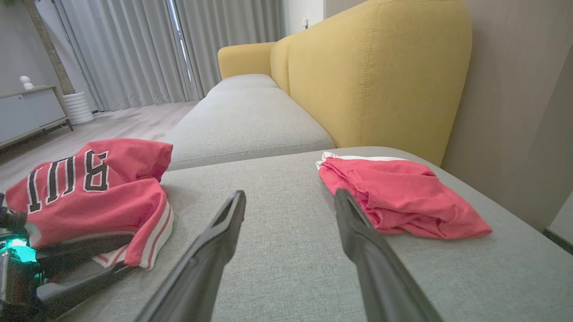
**Question:** Can you tell how far the yellow backrest at (380, 80) is from the camera?
A. 27 cm
B. 52 cm
C. 14 cm
**Answer:** B.

**Question:** How far away does the spot at (146, 230) sit from the point where this was shot?
A. 22 cm
B. 37 cm
C. 63 cm
D. 108 cm
**Answer:** A.

**Question:** How much further from the camera does the spot at (154, 76) appear to be than the spot at (513, 26)?
A. 477 cm
B. 272 cm
C. 89 cm
D. 155 cm
**Answer:** B.

**Question:** Checking: how far is the spot at (399, 84) from my camera right now?
A. 77 cm
B. 52 cm
**Answer:** B.

**Question:** Measured from the camera, is the spot at (298, 88) farther than the spot at (92, 26)?
A. No
B. Yes
**Answer:** A.

**Question:** How far back from the lens is the spot at (205, 136)?
A. 186 cm
B. 64 cm
C. 109 cm
D. 38 cm
**Answer:** B.

**Question:** How far are the spot at (513, 26) and the yellow backrest at (380, 80) from each other?
A. 61 cm
B. 29 cm
C. 127 cm
D. 265 cm
**Answer:** B.

